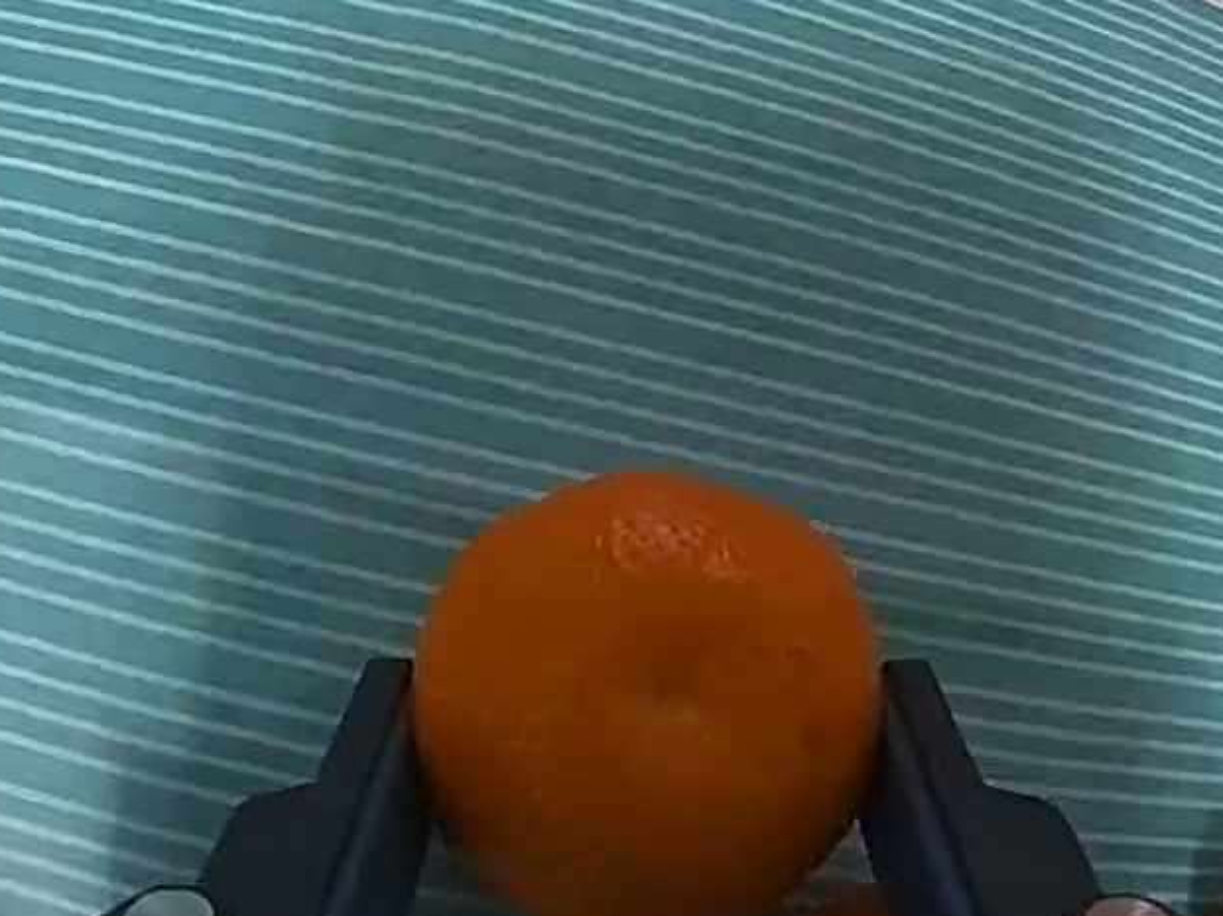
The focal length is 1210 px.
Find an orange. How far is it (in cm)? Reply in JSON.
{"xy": [641, 658], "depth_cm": 10.0}
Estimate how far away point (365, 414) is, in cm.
13.8
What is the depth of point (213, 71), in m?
0.146
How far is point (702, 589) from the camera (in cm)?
10.3
